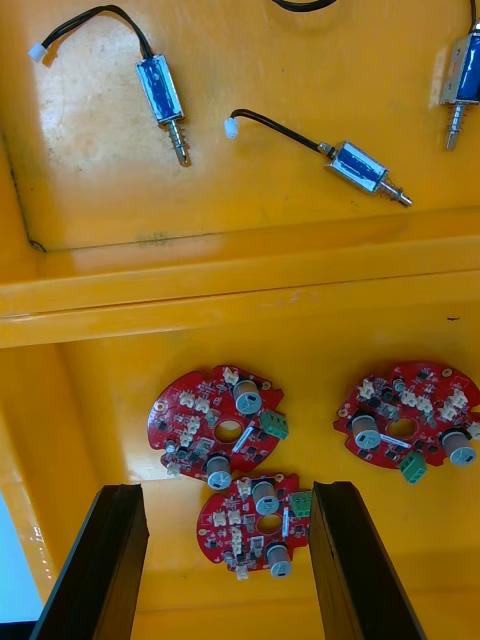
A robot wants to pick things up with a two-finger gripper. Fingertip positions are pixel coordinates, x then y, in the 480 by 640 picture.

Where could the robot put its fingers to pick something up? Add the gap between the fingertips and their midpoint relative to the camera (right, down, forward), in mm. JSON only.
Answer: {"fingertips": [[139, 126], [202, 101]], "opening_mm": 36, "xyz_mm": [-32, -105, 210]}

